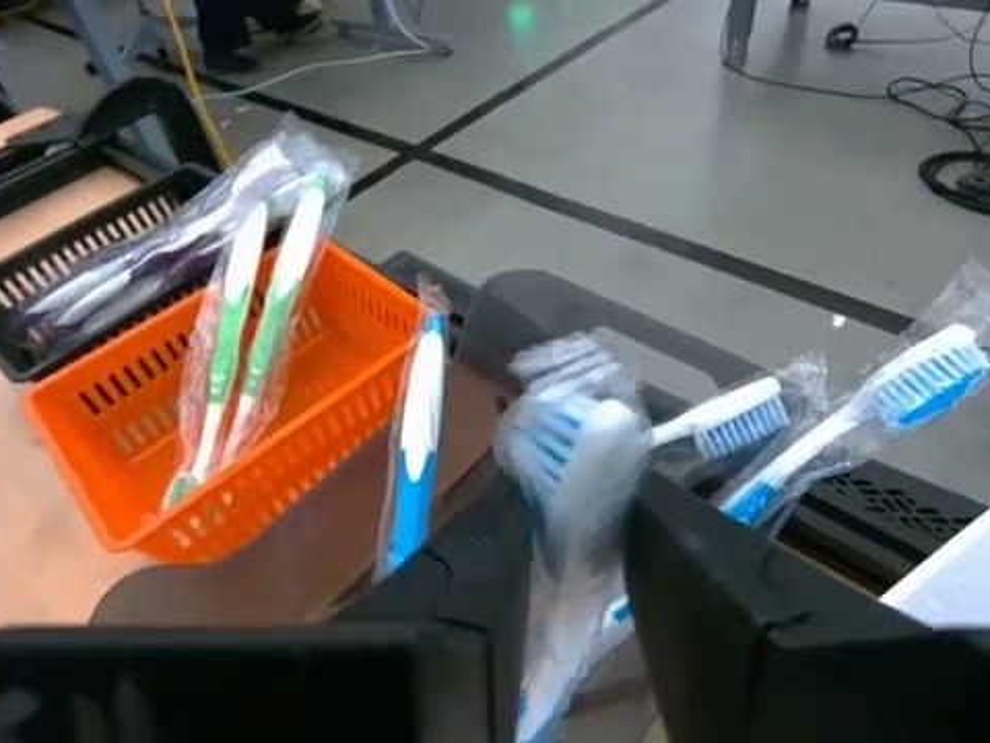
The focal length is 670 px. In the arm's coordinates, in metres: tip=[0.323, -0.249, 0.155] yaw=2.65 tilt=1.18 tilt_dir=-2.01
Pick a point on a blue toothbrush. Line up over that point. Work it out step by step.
Blue toothbrush: at (570, 448)
Where the gripper would land: (570, 487)
Gap right in the image ≈ 0.001 m
Gap up in the image ≈ -0.008 m, ignoring height (the point only appears above the landing spot because of the viewpoint)
Image right, in the arm's axes = (cos(yaw), sin(yaw)) = (cos(2.65), sin(2.65)) = (-0.882, 0.472)
Image up, in the arm's axes = (-sin(yaw), cos(yaw)) = (-0.472, -0.882)
Move = gap right * image right + gap up * image up = 0.001 * (-0.882, 0.472) + (-0.008) * (-0.472, -0.882) = (0.003, 0.008) m
New position = tip + move = (0.323, -0.249) + (0.003, 0.008) = (0.326, -0.241) m
Length of the move = sqrt(0.003^2 + 0.008^2) = 0.009 m
Lined up already (within 0.02 m)? 0.009 < 0.02, so yes
